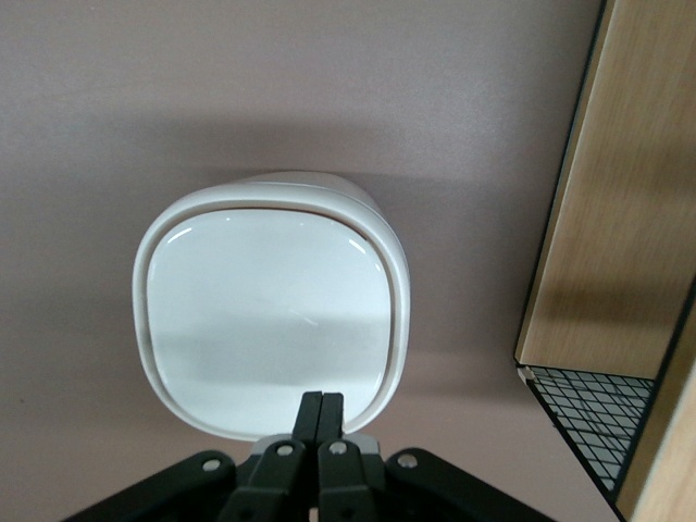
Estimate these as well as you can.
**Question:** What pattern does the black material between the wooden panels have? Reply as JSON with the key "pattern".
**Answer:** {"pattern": "grid"}

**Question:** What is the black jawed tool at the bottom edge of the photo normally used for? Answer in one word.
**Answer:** Gripping

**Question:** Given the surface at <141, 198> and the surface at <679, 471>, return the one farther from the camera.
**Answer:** the surface at <141, 198>

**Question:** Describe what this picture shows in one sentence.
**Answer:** A black gripper is next to a white, rounded-square object with a glossy top on a plain surface, with wooden panels and some black mesh on the right.

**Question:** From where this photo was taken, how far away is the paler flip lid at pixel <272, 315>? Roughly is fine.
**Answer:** 195 millimeters

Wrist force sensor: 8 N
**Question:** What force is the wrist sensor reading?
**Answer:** It reads 8 N.

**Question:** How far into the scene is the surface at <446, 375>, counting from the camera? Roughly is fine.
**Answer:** 357 millimeters

